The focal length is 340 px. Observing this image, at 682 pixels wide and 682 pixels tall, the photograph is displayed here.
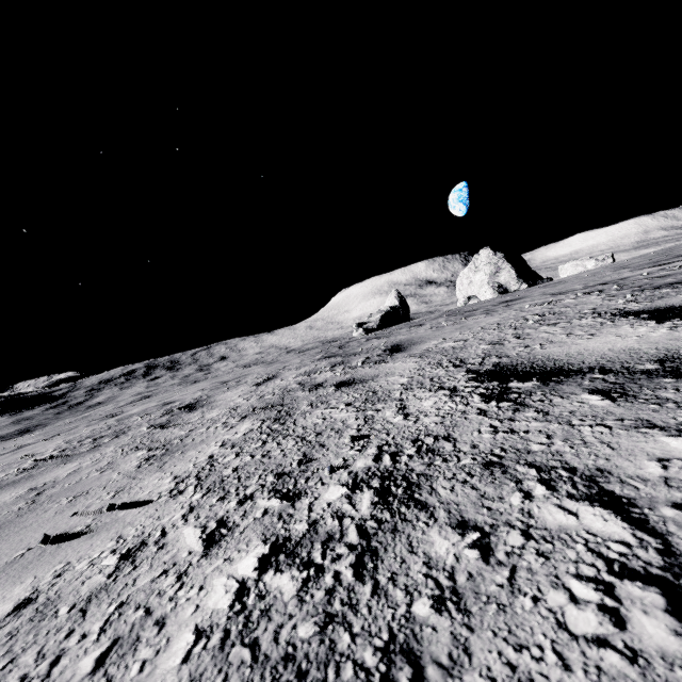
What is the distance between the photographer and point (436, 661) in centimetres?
47

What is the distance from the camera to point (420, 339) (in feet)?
13.2

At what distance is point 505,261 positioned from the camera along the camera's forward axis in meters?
32.1

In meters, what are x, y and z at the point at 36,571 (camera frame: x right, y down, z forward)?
(-0.99, 0.75, 1.12)

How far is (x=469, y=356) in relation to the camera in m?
2.31

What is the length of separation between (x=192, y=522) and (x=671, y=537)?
47.4 inches

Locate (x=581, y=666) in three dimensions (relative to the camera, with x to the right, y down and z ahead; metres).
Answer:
(0.29, 0.40, 0.42)

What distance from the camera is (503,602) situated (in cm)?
53

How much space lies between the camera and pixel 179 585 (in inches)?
32.1

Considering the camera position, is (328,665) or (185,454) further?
(185,454)

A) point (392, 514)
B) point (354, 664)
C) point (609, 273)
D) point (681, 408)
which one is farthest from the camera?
point (609, 273)

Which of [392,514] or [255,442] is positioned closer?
[392,514]

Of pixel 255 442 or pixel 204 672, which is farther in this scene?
pixel 255 442

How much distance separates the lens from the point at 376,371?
111 inches

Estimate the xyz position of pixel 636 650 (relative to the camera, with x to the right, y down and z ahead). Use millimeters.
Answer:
(360, 377, 415)

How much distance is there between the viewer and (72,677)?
0.64m

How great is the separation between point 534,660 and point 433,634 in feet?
0.45

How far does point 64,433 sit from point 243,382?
3839mm

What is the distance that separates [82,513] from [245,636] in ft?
4.61

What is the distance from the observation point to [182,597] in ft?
2.52

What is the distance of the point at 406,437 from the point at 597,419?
1.94 ft

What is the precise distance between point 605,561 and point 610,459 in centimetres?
32

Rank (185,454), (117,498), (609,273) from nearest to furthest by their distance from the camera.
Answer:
(117,498) → (185,454) → (609,273)
